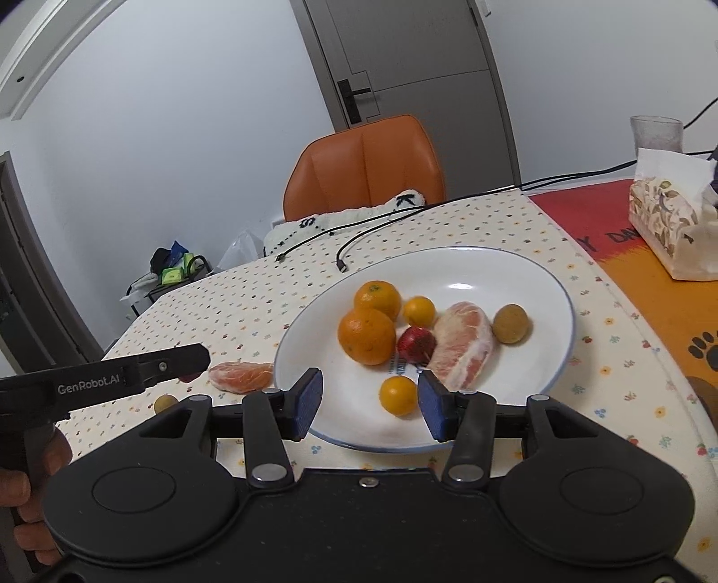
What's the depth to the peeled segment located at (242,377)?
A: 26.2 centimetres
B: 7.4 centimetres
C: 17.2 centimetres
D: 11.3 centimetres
A: 26.2 centimetres
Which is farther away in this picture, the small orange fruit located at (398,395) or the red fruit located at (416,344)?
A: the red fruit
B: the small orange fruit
A: the red fruit
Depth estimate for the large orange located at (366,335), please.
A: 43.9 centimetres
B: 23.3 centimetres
B: 23.3 centimetres
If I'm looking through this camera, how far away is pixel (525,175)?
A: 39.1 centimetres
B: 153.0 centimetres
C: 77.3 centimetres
B: 153.0 centimetres
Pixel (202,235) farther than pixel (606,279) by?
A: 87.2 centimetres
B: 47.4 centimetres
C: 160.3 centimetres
C: 160.3 centimetres
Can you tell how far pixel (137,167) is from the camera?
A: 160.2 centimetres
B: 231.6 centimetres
A: 160.2 centimetres
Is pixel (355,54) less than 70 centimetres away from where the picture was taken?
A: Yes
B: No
B: No
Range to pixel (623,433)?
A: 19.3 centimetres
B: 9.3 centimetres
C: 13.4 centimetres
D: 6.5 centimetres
C: 13.4 centimetres
